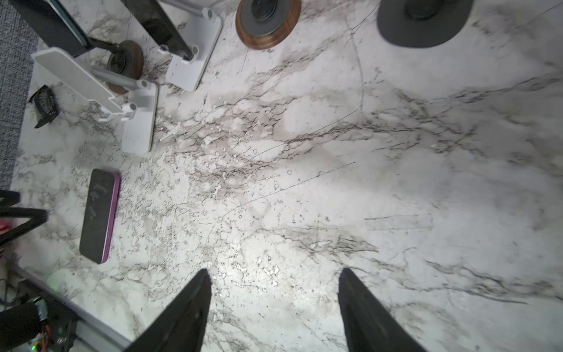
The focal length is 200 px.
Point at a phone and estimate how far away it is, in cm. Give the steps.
Position in the image: (104, 181)
Edge pixels: (92, 260), (106, 171)
Size in the image = √((106 - 92)² + (260 - 171)²) = 90 px
Physical size ≈ 14.5 cm
Depth = focal length · physical size / size in the image = 200 · 14.5 / 90 = 32.2 cm
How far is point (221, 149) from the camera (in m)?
0.275
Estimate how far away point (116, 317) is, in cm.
31.6
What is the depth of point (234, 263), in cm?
25.3
